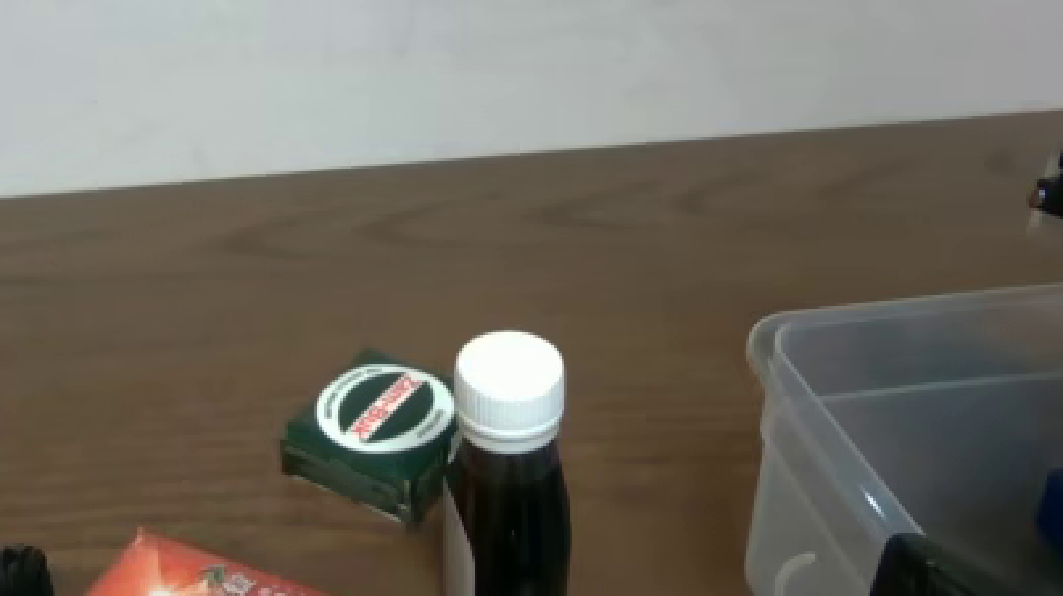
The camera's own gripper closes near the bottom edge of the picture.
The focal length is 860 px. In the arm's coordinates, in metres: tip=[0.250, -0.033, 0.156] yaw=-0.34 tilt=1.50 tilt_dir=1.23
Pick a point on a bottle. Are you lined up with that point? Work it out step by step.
Bottle: at (502, 489)
Spot straight below the gripper: below the picture
Error right in the picture ≈ 0.017 m
Error up in the picture ≈ 0.109 m
Picture right, in the arm's axes = (cos(yaw), sin(yaw)) = (cos(-0.34), sin(-0.34)) = (0.943, -0.333)
Picture up, in the arm's axes = (-sin(yaw), cos(yaw)) = (0.333, 0.943)
Move = error right · picture right + error up · picture up = 0.017 · (0.943, -0.333) + 0.109 · (0.333, 0.943) = (0.052, 0.097) m
New position = tip + move = (0.250, -0.033) + (0.052, 0.097) = (0.302, 0.064) m
Length of the move = √(0.052² + 0.097²) = 0.110 m
Lined up (within 0.02 m)? 0.110 ≥ 0.02, so no
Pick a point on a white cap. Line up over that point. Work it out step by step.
White cap: at (507, 373)
Spot straight below the gripper: below the picture
Error right in the picture ≈ 0.017 m
Error up in the picture ≈ 0.119 m
Picture right, in the arm's axes = (cos(yaw), sin(yaw)) = (cos(-0.34), sin(-0.34)) = (0.943, -0.333)
Picture up, in the arm's axes = (-sin(yaw), cos(yaw)) = (0.333, 0.943)
Move = error right · picture right + error up · picture up = 0.017 · (0.943, -0.333) + 0.119 · (0.333, 0.943) = (0.056, 0.107) m
New position = tip + move = (0.250, -0.033) + (0.056, 0.107) = (0.306, 0.074) m
Length of the move = √(0.056² + 0.107²) = 0.121 m
Lined up before the move (within 0.02 m)? 0.121 ≥ 0.02, so no
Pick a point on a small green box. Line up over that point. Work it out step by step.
Small green box: at (367, 439)
Spot straight below the gripper: below the picture
Error right in the picture ≈ -0.029 m
Error up in the picture ≈ 0.193 m
Picture right, in the arm's axes = (cos(yaw), sin(yaw)) = (cos(-0.34), sin(-0.34)) = (0.943, -0.333)
Picture up, in the arm's axes = (-sin(yaw), cos(yaw)) = (0.333, 0.943)
Move = error right · picture right + error up · picture up = -0.029 · (0.943, -0.333) + 0.193 · (0.333, 0.943) = (0.037, 0.192) m
New position = tip + move = (0.250, -0.033) + (0.037, 0.192) = (0.287, 0.159) m
Length of the move = √(0.037² + 0.192²) = 0.196 m
Lined up before the move (within 0.02 m)? 0.196 ≥ 0.02, so no
